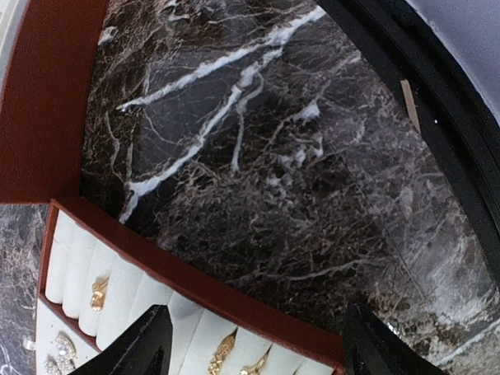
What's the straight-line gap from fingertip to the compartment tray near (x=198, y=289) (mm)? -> The fingertips are 27 mm from the compartment tray near (x=198, y=289).
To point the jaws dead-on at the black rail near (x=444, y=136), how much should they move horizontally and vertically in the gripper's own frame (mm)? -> To line the gripper up with the black rail near (x=444, y=136) in its own frame, it should move 95 mm right and 54 mm up.
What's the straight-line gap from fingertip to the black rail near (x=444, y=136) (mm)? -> The fingertips are 123 mm from the black rail near (x=444, y=136).
